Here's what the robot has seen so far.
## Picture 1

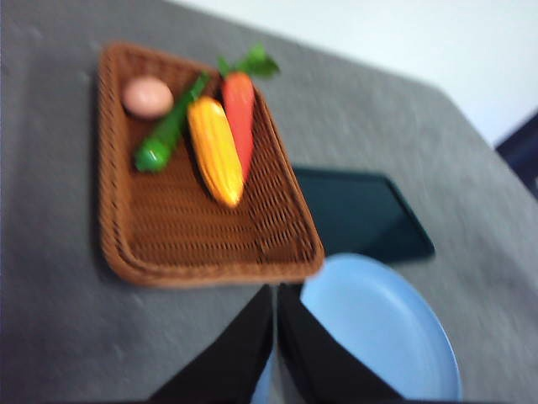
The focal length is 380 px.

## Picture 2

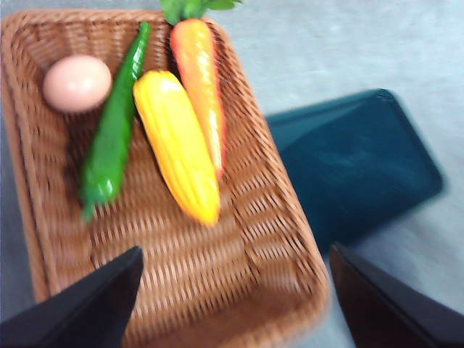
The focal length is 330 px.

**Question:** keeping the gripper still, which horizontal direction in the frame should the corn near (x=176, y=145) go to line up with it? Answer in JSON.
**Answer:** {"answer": "right"}

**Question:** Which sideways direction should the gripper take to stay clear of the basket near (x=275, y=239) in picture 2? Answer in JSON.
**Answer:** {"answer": "left"}

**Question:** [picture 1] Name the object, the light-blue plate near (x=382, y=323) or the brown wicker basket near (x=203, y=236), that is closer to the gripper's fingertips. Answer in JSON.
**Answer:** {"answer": "brown wicker basket"}

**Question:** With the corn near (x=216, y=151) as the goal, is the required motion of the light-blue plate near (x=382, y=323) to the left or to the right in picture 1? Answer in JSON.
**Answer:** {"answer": "left"}

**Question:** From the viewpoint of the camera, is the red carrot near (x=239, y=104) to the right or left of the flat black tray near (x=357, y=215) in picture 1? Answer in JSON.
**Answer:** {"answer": "left"}

